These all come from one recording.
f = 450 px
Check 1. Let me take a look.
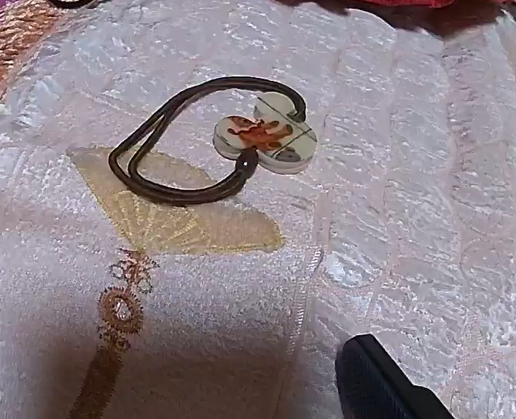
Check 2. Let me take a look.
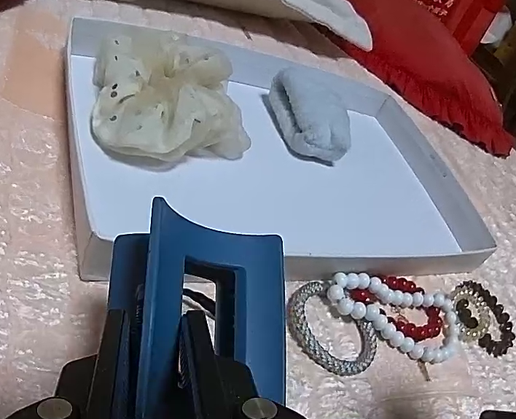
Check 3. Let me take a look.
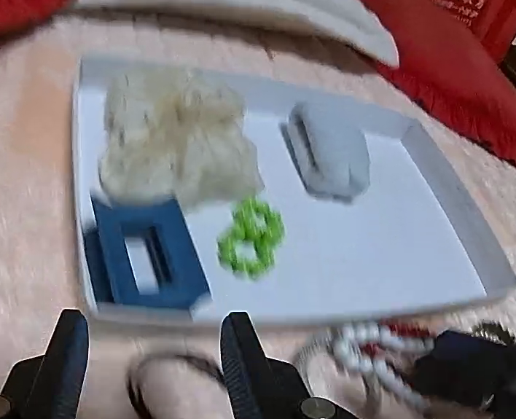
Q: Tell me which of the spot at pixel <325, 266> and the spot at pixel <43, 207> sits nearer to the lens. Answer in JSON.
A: {"result": "spot at pixel <43, 207>"}
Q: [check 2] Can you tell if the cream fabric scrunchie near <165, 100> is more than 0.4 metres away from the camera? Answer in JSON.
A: {"result": false}
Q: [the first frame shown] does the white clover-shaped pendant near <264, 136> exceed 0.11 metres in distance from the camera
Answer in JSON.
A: {"result": true}
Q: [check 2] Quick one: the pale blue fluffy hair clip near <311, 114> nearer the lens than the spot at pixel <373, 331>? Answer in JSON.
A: {"result": false}
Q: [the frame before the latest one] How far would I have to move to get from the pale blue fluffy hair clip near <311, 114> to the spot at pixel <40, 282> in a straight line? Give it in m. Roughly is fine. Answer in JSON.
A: {"result_m": 0.23}
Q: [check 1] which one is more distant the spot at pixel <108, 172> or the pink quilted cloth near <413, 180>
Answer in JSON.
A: {"result": "pink quilted cloth near <413, 180>"}
